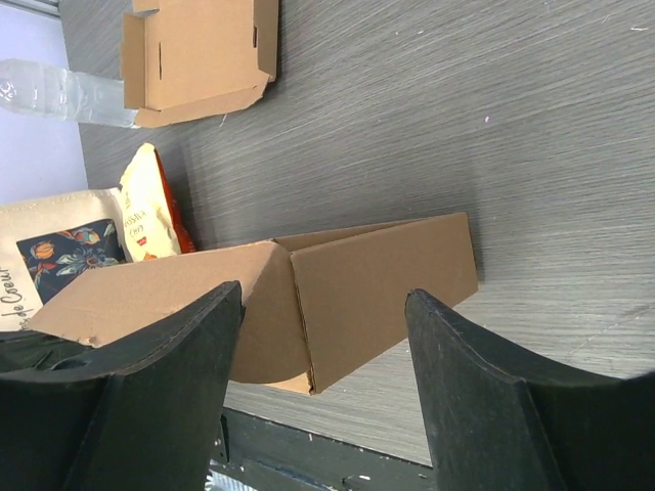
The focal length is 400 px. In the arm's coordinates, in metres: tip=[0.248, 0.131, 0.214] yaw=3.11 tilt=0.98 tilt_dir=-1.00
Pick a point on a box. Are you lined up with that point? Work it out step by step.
Box: pixel (325, 292)
Where the gripper would land, going straight down: (496, 245)
Offset right in the image ≈ -0.016 m
Offset up in the image ≈ -0.006 m
Image right, in the arm's axes = (cos(yaw), sin(yaw)) = (cos(3.11), sin(3.11)) = (-1.000, 0.032)
Image up, in the arm's axes = (-sin(yaw), cos(yaw)) = (-0.032, -1.000)
Move = offset right × image right + offset up × image up = -0.016 × (-1.000, 0.032) + (-0.006) × (-0.032, -1.000) = (0.016, 0.005) m
Target = tip + move = (0.248, 0.131) + (0.016, 0.005) = (0.264, 0.136) m
Length of the move = √(0.016² + 0.005²) = 0.017 m
Lined up (within 0.02 m)? 0.017 < 0.02, so yes
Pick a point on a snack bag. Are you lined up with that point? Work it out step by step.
Snack bag: pixel (156, 232)
Where the gripper would land, going straight down: (496, 245)
Offset right in the image ≈ -0.400 m
Offset up in the image ≈ -0.011 m, after correcting for the viewing angle (in raw pixels, the point is above the landing spot)
Image right, in the arm's axes = (cos(yaw), sin(yaw)) = (cos(3.11), sin(3.11)) = (-1.000, 0.032)
Image up, in the arm's axes = (-sin(yaw), cos(yaw)) = (-0.032, -1.000)
Move = offset right × image right + offset up × image up = -0.400 × (-1.000, 0.032) + (-0.011) × (-0.032, -1.000) = (0.400, -0.002) m
Target = tip + move = (0.248, 0.131) + (0.400, -0.002) = (0.648, 0.129) m
Length of the move = √(0.400² + (-0.002)²) = 0.400 m
Lined up (within 0.02 m)? 0.400 ≥ 0.02, so no
